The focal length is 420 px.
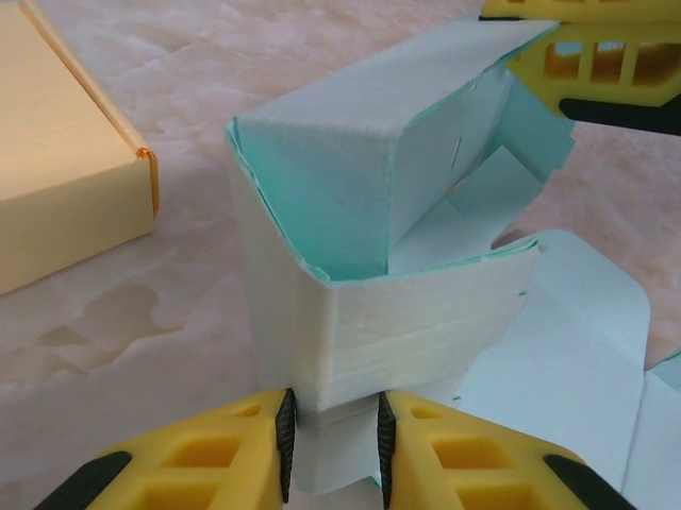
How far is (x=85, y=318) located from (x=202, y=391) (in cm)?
5.0

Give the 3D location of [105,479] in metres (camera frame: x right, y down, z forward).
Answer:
(-0.031, 0.030, 0.056)

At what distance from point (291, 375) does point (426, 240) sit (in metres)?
0.152

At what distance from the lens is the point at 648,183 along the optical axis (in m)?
0.364

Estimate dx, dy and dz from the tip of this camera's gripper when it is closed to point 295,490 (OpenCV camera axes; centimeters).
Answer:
(-1.4, 4.3, 4.5)

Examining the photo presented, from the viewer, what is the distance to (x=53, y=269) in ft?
0.499

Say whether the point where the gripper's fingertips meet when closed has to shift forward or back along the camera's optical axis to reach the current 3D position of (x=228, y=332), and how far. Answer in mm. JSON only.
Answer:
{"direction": "forward", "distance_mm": 70}

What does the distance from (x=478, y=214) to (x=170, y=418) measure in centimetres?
19.4

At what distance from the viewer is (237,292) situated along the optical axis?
175 mm

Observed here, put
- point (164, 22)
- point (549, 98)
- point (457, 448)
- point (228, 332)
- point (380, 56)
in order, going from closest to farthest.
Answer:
point (457, 448) < point (380, 56) < point (549, 98) < point (228, 332) < point (164, 22)

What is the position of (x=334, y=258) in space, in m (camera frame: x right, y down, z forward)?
(0.000, 0.000, 0.080)

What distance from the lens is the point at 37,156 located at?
0.132m

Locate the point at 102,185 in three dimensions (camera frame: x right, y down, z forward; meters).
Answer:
(-0.078, -0.025, 0.141)

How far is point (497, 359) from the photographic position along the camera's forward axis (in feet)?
0.646

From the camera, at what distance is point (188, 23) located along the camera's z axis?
278 mm

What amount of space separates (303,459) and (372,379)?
3.4cm

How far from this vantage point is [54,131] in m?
0.139

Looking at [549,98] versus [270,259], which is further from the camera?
[549,98]

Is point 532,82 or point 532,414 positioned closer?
point 532,82

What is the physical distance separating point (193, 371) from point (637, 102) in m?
0.159

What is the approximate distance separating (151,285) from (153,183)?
4.0 centimetres

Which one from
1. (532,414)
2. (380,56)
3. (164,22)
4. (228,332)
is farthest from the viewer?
(164,22)

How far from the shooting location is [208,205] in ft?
0.643

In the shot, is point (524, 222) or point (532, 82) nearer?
point (532, 82)

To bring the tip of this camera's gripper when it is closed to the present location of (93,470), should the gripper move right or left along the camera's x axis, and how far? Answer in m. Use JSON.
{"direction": "left", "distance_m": 0.035}

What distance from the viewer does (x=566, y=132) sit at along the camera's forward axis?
0.240 meters

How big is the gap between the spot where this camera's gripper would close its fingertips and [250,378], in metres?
0.071
